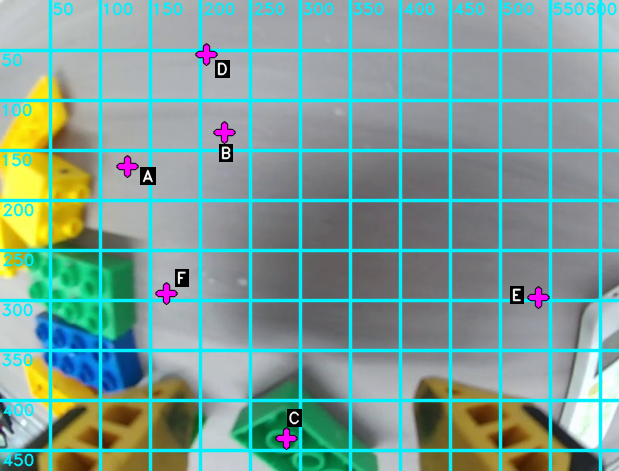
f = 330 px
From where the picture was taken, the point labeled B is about 11.3 centimeters away.
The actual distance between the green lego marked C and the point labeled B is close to 12.2 centimeters.
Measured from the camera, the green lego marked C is 11.2 centimeters away.
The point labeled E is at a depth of 11.1 centimeters.
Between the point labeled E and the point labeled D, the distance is 17.1 centimeters.
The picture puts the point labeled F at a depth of 12.6 centimeters.
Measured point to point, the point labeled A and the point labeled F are 5.7 centimeters apart.
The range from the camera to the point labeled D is 10.8 centimeters.
